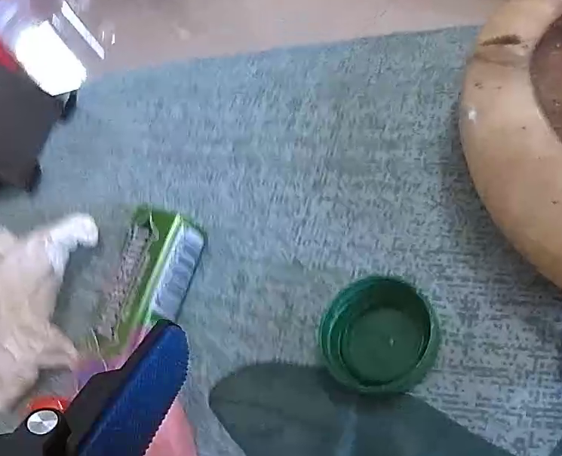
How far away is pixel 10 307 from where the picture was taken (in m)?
0.17

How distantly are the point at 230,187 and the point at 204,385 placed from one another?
7.5 centimetres

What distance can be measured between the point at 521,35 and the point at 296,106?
0.09 m

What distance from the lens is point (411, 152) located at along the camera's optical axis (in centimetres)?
15.1

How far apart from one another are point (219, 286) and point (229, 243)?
1.6cm

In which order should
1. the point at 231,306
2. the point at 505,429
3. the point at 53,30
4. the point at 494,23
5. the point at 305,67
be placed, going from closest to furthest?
the point at 505,429 < the point at 494,23 < the point at 231,306 < the point at 305,67 < the point at 53,30

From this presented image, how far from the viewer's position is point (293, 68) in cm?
19.6

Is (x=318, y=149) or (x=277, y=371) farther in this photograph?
(x=318, y=149)

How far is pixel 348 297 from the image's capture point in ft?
0.41

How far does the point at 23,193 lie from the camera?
24.5 centimetres

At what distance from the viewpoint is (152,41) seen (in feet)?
4.21

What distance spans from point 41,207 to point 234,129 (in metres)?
0.12

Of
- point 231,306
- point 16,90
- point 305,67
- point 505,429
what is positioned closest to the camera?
point 505,429

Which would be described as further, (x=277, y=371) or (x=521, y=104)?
(x=277, y=371)

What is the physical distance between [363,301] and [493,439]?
52mm

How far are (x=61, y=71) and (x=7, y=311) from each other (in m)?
1.66

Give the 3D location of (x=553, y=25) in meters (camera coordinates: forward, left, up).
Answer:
(0.118, -0.085, 0.065)

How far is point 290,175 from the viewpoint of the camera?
0.17 m

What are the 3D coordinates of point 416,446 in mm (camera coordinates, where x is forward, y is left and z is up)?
(108, -33, -58)

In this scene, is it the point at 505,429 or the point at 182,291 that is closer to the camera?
the point at 505,429

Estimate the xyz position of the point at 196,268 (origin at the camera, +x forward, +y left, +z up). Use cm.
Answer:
(17.0, 3.2, -1.5)

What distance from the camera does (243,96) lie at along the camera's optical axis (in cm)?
20.0

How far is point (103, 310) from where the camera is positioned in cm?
15.8
